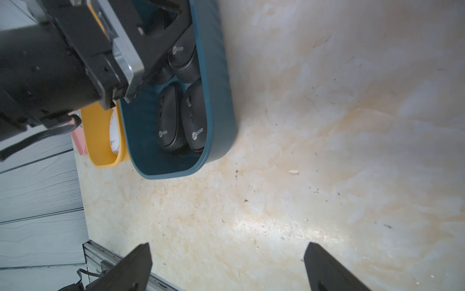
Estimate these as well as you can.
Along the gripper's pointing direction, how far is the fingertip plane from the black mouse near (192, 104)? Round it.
The black mouse near (192, 104): 14cm.

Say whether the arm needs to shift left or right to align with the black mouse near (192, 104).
Easy: left.

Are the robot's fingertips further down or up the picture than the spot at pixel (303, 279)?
In the picture, the robot's fingertips appear further up.

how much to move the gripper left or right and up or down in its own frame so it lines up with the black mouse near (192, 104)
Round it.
Move 5cm left and 5cm up.

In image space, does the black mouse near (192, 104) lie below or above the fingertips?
In the image, the black mouse near (192, 104) is above the fingertips.

